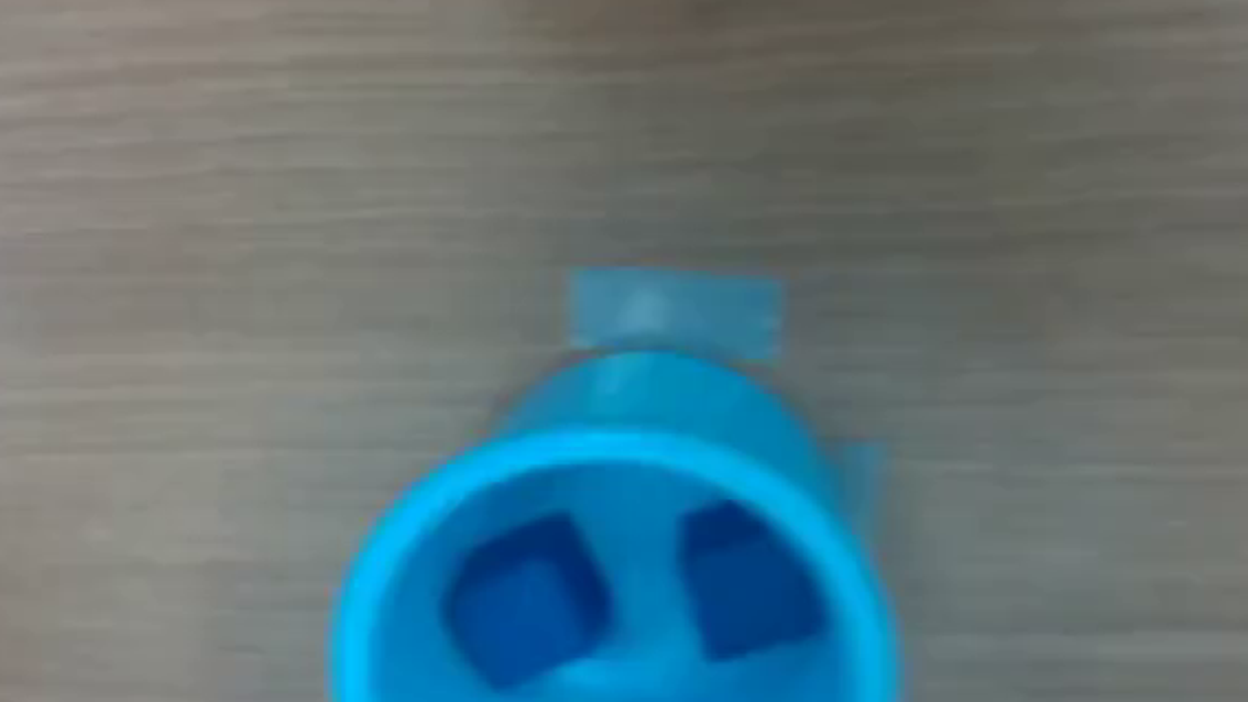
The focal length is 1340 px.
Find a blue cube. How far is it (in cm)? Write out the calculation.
Position in the image: (524, 599)
Opposite edges: (454, 639), (598, 567)
Apparent size = √((598 - 454)² + (639 - 567)²) = 161 px
Actual size ≈ 3.5 cm
Distance from the camera = focal length · actual size / apparent size = 1340 · 3.5 / 161 = 29.1 cm
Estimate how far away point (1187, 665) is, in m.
0.31
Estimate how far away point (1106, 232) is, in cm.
26.8
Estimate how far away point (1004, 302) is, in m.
0.28
